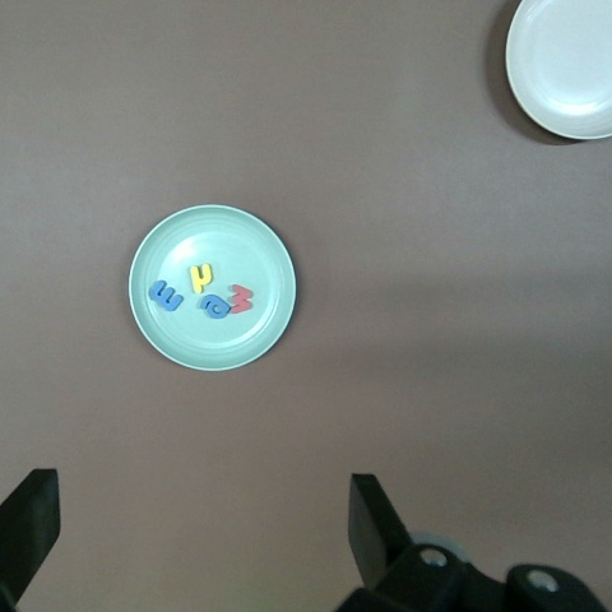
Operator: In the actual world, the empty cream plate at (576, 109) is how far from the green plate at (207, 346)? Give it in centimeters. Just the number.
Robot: 52.1
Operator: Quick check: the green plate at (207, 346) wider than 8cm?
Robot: yes
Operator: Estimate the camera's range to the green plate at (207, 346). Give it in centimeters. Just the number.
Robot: 62.0
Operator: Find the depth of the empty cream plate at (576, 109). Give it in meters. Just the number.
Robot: 0.575
